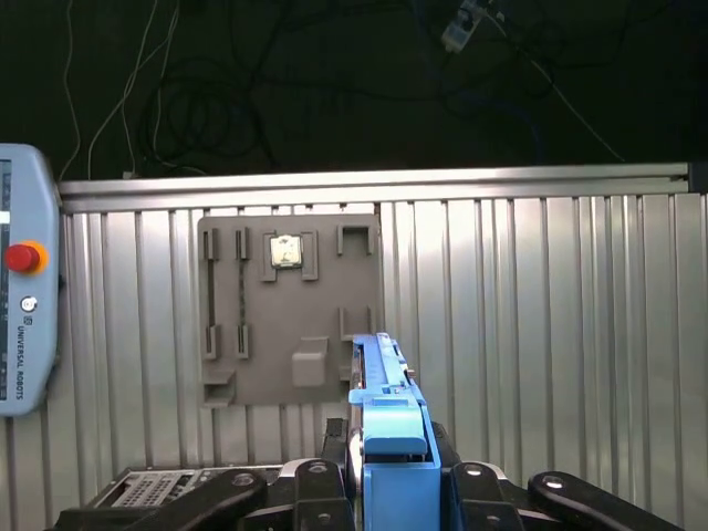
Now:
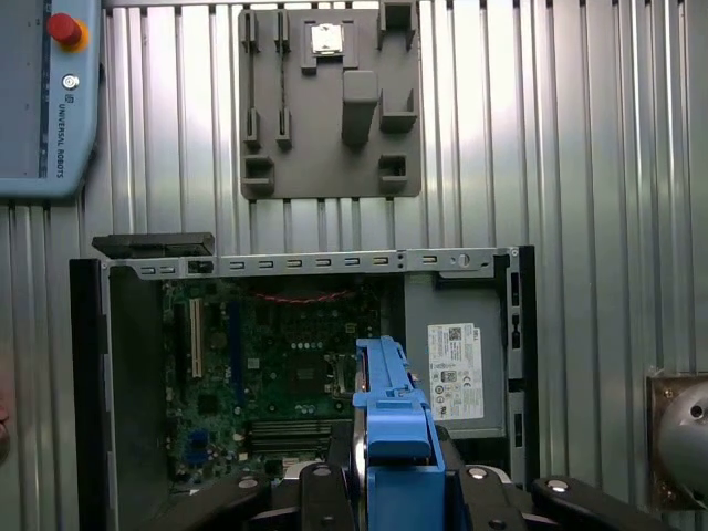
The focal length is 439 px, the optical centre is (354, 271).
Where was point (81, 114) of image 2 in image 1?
[40, 335]
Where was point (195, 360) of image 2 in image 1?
out of view
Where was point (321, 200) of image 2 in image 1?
[282, 407]
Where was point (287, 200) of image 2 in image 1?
[249, 407]
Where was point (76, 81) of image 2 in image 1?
[35, 303]
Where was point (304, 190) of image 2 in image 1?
[266, 398]
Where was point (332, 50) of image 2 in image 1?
[291, 262]
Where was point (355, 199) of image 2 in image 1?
[315, 405]
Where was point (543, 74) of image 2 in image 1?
[504, 273]
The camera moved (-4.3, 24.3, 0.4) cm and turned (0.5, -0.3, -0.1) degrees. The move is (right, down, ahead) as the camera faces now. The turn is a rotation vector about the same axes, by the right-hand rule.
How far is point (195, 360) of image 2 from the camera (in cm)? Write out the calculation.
Same point in image 1: out of view, so can't triangulate
Estimated depth ~ 47.6 cm
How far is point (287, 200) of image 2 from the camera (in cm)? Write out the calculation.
Same point in image 1: (249, 407)
Lens distortion: small
Without the rotation = (249, 407) rotated by (-0.5, 0.3, 0.1) degrees = (251, 411)
Parallax in y = 411 - 200 = 211 px
Pixels from centre = 411 - 271 = 140 px
Depth = (focal length * move down - pixels from centre * move ahead) / parallax = (439 * 24.3 - 140 * 0.4) / 211 = (10667.7 - 56) / 211 = 10611.7 / 211 = 50.3 cm
